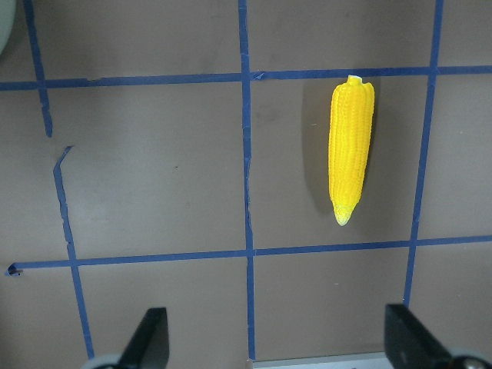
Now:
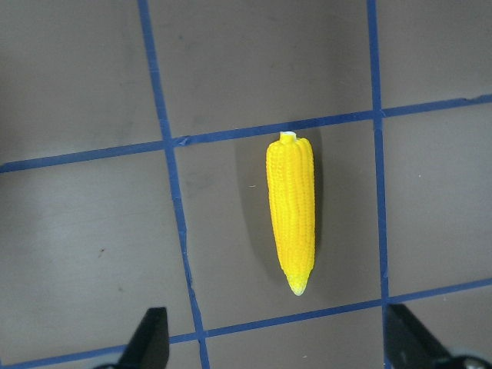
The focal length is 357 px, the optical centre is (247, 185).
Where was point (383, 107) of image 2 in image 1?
[438, 65]
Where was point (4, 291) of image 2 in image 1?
[87, 194]
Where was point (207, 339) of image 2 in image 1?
[254, 257]
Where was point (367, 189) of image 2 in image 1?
[414, 139]
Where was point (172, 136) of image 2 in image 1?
[250, 70]
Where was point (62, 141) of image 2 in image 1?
[155, 63]
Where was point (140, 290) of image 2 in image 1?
[203, 206]
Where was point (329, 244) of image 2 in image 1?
[372, 185]
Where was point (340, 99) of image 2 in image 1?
[402, 53]
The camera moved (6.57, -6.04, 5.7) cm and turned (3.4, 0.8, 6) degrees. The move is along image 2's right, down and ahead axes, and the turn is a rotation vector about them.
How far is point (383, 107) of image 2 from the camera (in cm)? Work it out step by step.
In image 1: (438, 65)
Lens distortion: small
Without the rotation = (438, 65) rotated by (-3.4, -0.8, -6) degrees = (416, 70)
Disparity in y = 70 - 107 = -37 px
Pixels from centre = 70 - 185 = -115 px
Depth = (focal length * move down - pixels from centre * move ahead) / disparity = (357 * (-6.04) - (-115) * 5.7) / (-37) = (-2156.28 - (-655.5)) / (-37) = -1500.78 / (-37) = 40.6 cm
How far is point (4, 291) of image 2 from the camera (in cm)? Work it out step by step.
In image 1: (87, 194)
Lens distortion: small
Without the rotation = (87, 194) rotated by (-3.4, -0.8, -6) degrees = (83, 232)
Disparity in x = 83 - 4 = 79 px
Pixels from centre = 83 - 247 = -164 px
Depth = (focal length * move right - pixels from centre * move ahead) / disparity = (357 * 6.57 - (-164) * 5.7) / 79 = (2345.49 - (-934.8)) / 79 = 3280.29 / 79 = 41.5 cm
